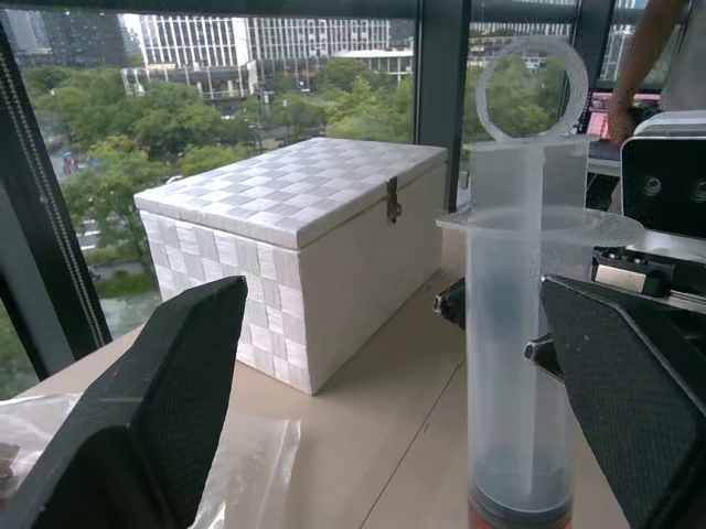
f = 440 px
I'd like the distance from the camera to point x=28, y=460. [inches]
10.5 inches.

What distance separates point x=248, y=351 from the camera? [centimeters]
43.9 centimeters.

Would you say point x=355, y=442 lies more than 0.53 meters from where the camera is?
No.

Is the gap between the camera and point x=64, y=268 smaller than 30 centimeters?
No.

